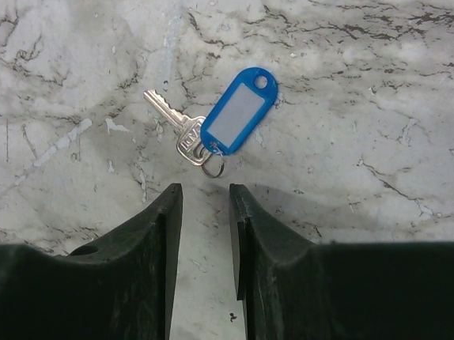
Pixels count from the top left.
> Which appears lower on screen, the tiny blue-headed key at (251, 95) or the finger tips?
The finger tips.
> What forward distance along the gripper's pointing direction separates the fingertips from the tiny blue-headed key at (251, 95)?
3.6 centimeters.
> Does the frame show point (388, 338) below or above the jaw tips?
Below.
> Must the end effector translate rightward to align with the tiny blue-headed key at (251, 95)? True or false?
True.
